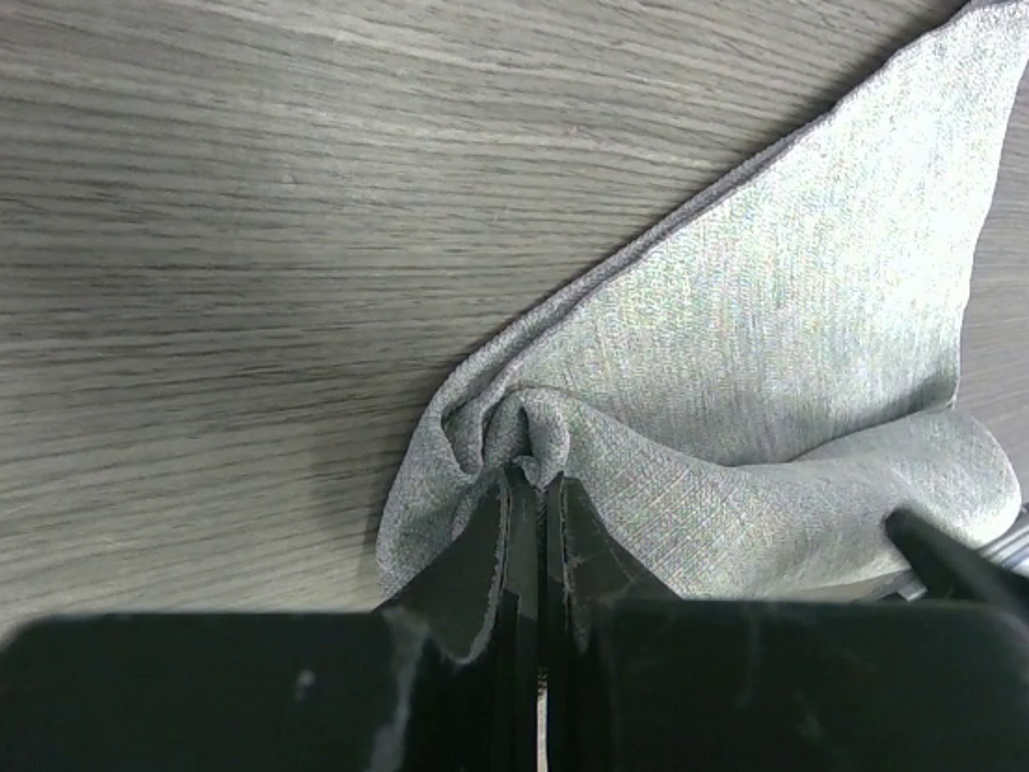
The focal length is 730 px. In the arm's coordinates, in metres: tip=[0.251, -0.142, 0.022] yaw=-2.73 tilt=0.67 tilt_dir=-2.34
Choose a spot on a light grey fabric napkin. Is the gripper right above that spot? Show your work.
Light grey fabric napkin: pixel (741, 382)
Spot straight below the gripper: (503, 451)
Offset right in the image ~ 0.068 m
Offset up in the image ~ -0.006 m, after correcting for the viewing angle (in raw pixels, the point is above the landing spot)
Image right, in the arm's axes = (cos(yaw), sin(yaw)) = (cos(-2.73), sin(-2.73)) = (-0.916, -0.400)
Image up, in the arm's axes = (-sin(yaw), cos(yaw)) = (0.400, -0.916)
Move = offset right * image right + offset up * image up = 0.068 * (-0.916, -0.400) + (-0.006) * (0.400, -0.916) = (-0.065, -0.022) m
New position = tip + move = (0.251, -0.142) + (-0.065, -0.022) = (0.186, -0.164) m
Distance to move = sqrt((-0.065)**2 + (-0.022)**2) = 0.069 m
Lined up (within 0.02 m)? 0.069 >= 0.02, so no
